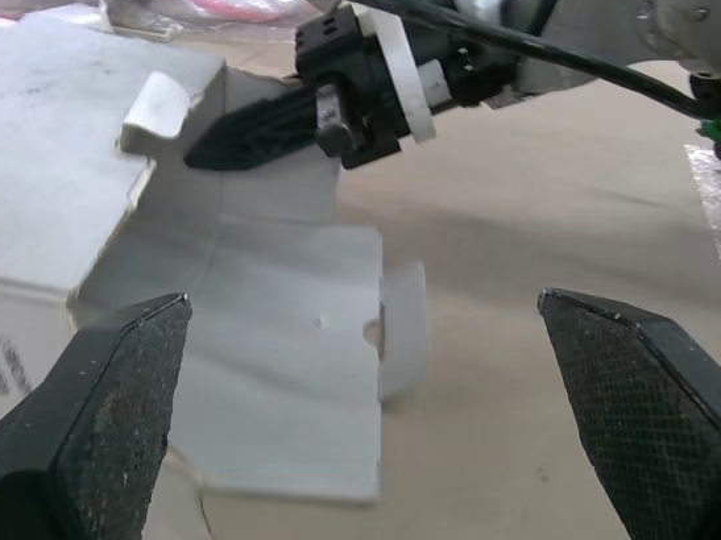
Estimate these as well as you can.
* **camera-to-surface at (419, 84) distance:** 0.197 metres
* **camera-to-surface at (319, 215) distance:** 0.263 metres
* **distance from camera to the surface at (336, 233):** 0.262 metres
